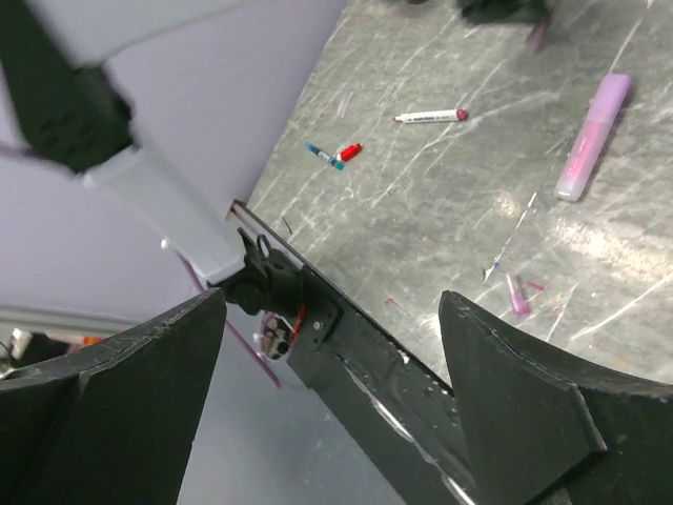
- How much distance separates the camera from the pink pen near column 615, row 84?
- Depth: 36.3 cm.
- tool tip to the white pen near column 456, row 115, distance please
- 40.8 cm in a straight line.
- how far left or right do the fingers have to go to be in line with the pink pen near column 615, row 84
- 24.4 cm to the right, more or less.
